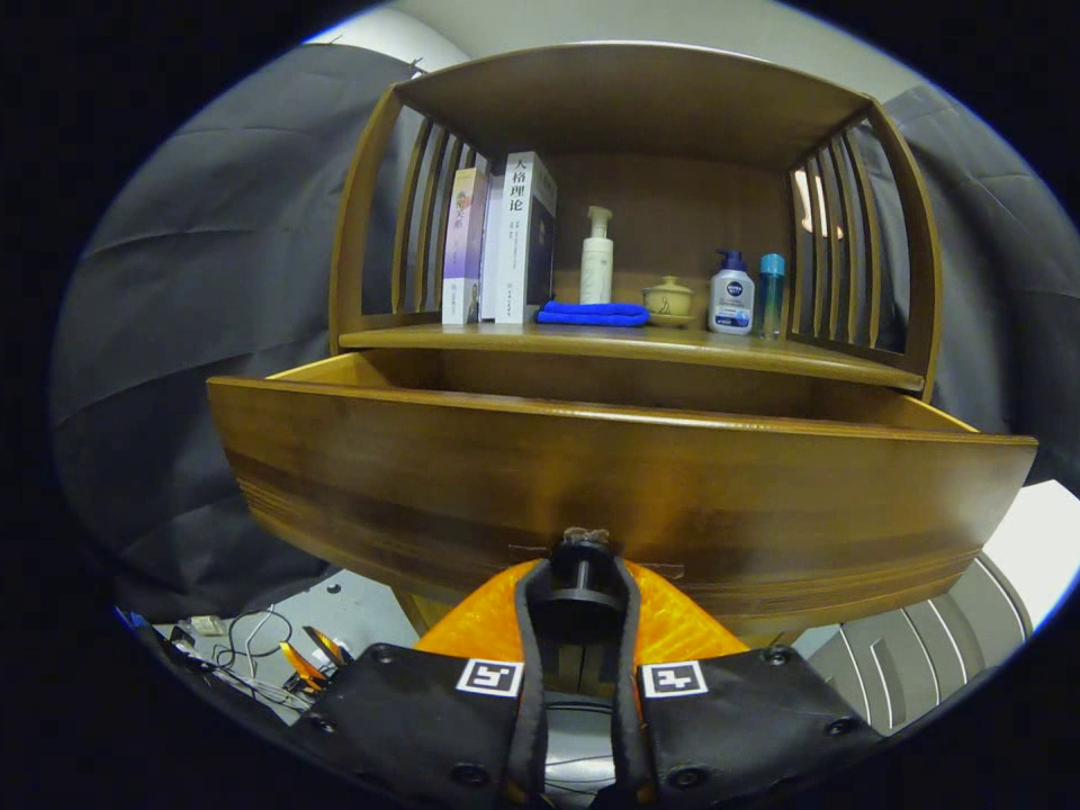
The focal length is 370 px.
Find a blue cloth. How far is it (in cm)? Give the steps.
Position in the image: (558, 313)
Opposite edges: (539, 311), (648, 316)
Apparent span = √((648 - 539)² + (316 - 311)²) = 109 px
True span ≈ 13.0 cm
Depth = focal length · true span / apparent span = 370 · 13.0 / 109 = 44.1 cm
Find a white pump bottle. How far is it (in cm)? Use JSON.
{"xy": [597, 249], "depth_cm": 44.5}
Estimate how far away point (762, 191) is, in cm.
45.3
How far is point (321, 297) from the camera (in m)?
0.678
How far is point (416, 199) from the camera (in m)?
0.365
